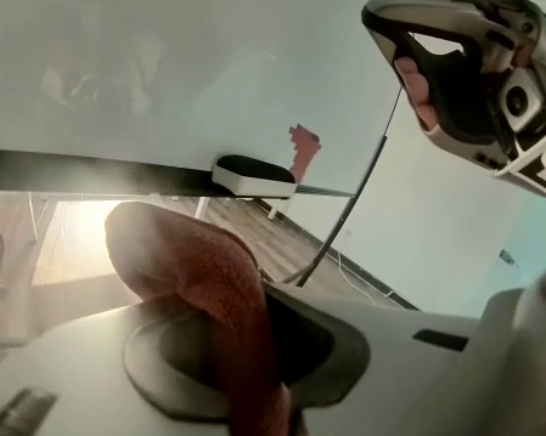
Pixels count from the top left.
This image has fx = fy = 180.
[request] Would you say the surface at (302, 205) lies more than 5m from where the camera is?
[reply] No
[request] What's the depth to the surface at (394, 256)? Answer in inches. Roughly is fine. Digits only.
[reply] 84
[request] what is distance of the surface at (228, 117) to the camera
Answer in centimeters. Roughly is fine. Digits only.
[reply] 18
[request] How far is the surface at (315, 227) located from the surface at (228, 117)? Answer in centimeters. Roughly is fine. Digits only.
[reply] 228
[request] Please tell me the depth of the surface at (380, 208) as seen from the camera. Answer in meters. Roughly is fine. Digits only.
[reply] 2.07
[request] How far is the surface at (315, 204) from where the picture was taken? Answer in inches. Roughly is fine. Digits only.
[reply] 91
